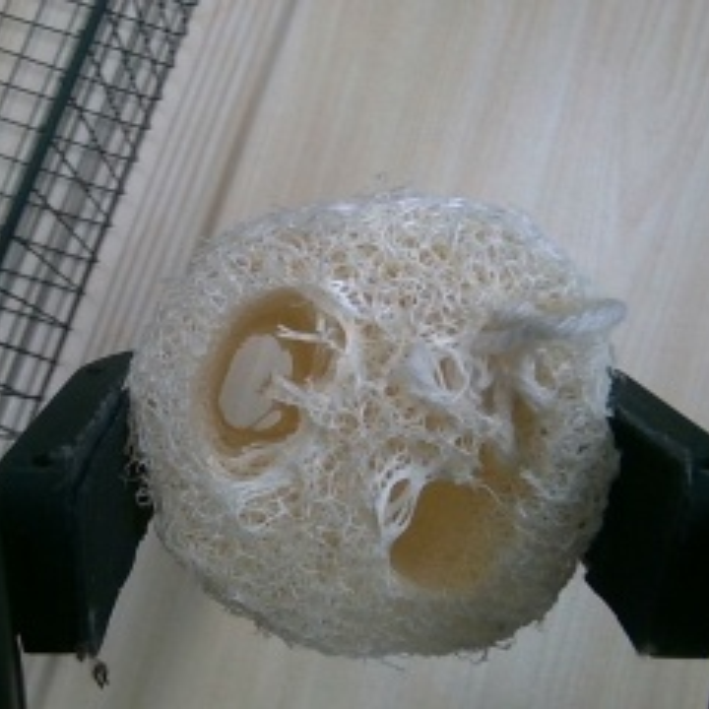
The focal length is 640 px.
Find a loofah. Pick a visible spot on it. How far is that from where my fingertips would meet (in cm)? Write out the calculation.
Where the fingertips would meet: pixel (341, 397), depth ≈ 11.4 cm
Loofah: pixel (376, 450), depth ≈ 7.7 cm
Forward = object depth − fingertip depth = 7.7 − 11.4 = -3.7 cm
Right of the fingertips ≈ 0.1 cm
Down from the fingertips ≈ 0.4 cm
Distance = √(forward² + right² + down²) = √((-3.7)² + 0.1² + 0.4²) = 3.7 cm
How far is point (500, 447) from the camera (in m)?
0.08
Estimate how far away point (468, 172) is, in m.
0.24
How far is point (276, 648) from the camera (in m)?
0.22
